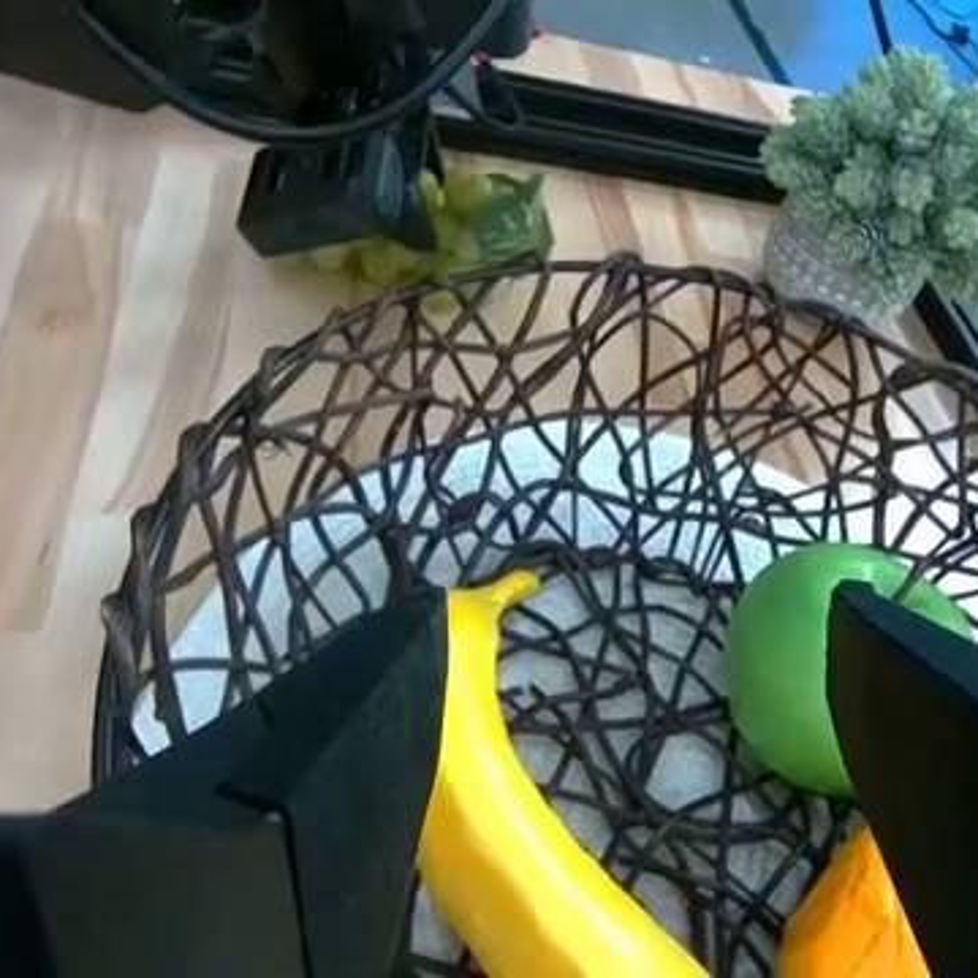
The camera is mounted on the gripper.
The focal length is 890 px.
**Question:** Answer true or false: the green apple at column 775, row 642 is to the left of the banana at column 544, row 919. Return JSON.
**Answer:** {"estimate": "false"}

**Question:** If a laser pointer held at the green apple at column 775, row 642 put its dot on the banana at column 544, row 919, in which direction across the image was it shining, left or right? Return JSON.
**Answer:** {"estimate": "left"}

